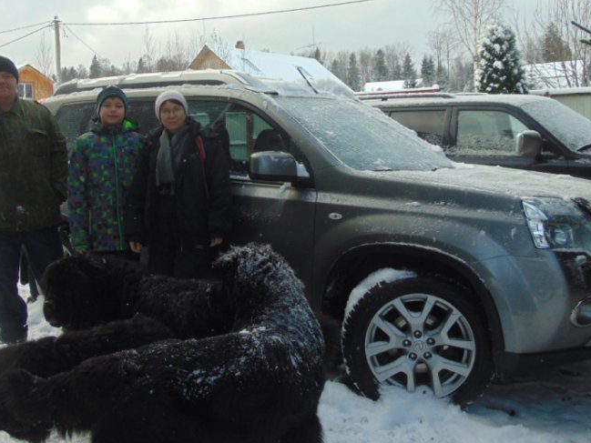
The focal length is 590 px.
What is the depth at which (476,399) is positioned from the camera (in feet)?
11.1

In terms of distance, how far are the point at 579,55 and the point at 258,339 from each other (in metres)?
26.5

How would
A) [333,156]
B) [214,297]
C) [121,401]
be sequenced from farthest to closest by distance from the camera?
[333,156] > [214,297] > [121,401]

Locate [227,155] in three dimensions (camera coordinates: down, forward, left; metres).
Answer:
(-0.48, 4.28, 0.49)

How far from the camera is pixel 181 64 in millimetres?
24789

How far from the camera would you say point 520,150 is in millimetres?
6151

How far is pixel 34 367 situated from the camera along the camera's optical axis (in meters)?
2.38

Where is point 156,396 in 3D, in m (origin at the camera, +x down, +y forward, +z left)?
(0.61, 2.08, 0.49)

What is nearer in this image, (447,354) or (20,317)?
(447,354)

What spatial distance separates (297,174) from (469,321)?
4.60 ft

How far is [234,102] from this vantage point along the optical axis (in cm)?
436

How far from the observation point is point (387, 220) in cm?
354

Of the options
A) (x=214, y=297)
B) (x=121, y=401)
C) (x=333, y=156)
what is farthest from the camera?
(x=333, y=156)

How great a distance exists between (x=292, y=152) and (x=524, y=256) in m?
1.62

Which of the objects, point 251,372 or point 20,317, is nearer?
point 251,372

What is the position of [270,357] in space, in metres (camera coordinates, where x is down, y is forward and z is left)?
(0.51, 2.23, 0.10)

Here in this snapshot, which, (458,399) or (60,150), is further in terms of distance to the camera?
(60,150)

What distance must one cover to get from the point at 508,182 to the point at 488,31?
18.0 m

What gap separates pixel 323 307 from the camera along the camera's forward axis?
386cm

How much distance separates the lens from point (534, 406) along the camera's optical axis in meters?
3.61

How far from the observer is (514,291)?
3.16 meters

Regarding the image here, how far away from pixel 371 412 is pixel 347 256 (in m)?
0.94

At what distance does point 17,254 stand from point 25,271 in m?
0.88
